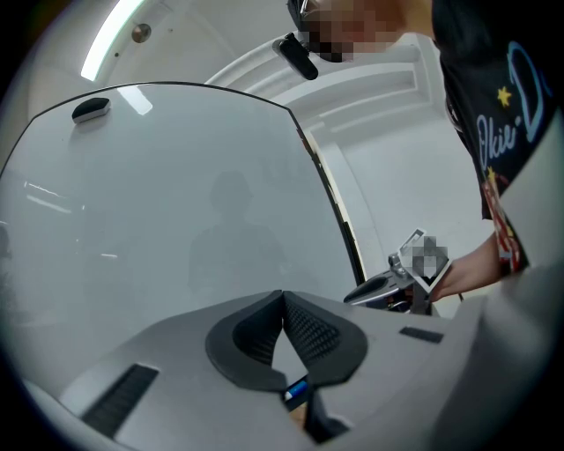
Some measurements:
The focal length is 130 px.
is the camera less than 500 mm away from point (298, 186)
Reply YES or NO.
YES
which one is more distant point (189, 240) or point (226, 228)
point (226, 228)
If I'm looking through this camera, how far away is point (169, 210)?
181 mm from the camera.
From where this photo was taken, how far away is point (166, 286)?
Estimated at 148 mm.
